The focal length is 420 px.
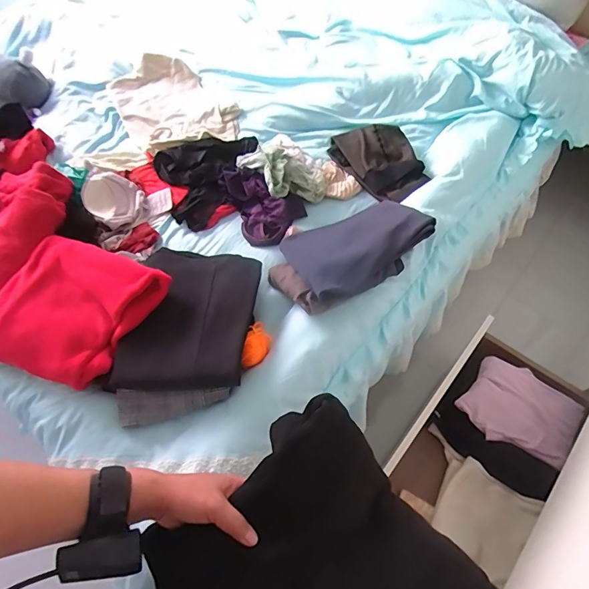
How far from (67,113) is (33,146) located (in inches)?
6.68

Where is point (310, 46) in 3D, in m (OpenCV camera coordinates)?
(0.057, -0.865, 1.456)

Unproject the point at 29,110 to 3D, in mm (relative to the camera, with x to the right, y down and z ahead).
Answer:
(-734, -510, 1157)

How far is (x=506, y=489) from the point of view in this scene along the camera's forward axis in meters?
1.103

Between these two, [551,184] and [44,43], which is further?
[551,184]

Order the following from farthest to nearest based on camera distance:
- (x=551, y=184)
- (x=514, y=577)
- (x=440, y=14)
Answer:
(x=551, y=184) → (x=440, y=14) → (x=514, y=577)

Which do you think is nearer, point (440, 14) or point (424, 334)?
point (424, 334)

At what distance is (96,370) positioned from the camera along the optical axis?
0.773 m

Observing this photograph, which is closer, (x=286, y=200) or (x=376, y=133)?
(x=286, y=200)

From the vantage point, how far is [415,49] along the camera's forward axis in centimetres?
132.5

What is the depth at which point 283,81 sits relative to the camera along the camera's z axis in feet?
4.252

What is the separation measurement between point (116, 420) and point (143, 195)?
1.830 ft

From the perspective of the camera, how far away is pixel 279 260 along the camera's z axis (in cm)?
95.0

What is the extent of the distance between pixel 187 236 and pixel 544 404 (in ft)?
3.388

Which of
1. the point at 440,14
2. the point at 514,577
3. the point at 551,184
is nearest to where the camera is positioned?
the point at 514,577

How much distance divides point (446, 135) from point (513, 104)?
20.7 cm

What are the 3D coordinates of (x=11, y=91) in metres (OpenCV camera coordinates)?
(-0.780, -0.561, 1.151)

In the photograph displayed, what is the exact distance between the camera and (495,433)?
108.2 centimetres

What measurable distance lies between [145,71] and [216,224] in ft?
2.005

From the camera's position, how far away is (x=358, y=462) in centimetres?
48.2

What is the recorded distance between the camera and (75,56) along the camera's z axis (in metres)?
1.445

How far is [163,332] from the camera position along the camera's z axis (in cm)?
81.3

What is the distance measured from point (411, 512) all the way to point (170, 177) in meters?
0.906
